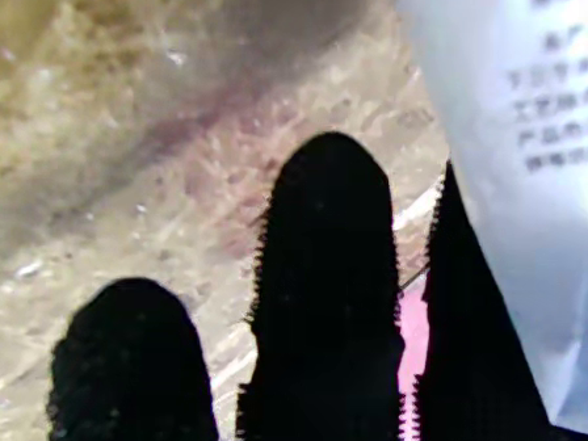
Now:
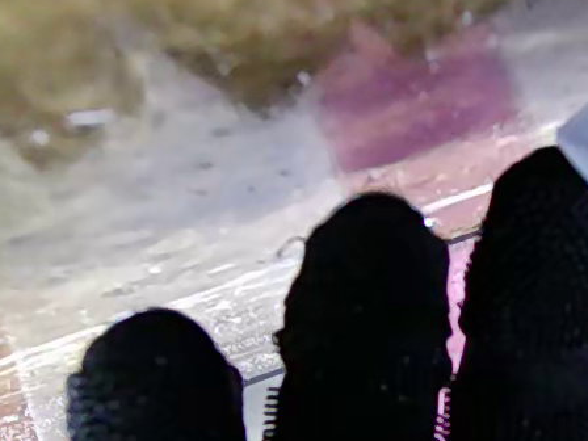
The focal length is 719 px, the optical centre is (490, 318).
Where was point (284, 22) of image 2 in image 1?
[111, 179]
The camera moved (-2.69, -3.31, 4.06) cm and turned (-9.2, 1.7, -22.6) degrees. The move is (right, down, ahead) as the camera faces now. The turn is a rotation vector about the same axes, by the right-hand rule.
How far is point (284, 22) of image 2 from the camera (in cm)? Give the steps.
Same point in image 1: (111, 179)
Lens distortion: small
Corrected for the turn = (111, 179) rotated by (9.2, -1.7, 22.6) degrees = (172, -100)
Shift in y = -100 − 22 = -122 px
Pixels from centre = -100 − 318 = -418 px
Depth = (focal length × move down − pixels from centre × move ahead) ÷ shift = (719 × (-3.31) − (-418) × 4.06) ÷ (-122) = (-2379.89 − (-1697.08)) ÷ (-122) = -682.81 ÷ (-122) = 5.6 cm
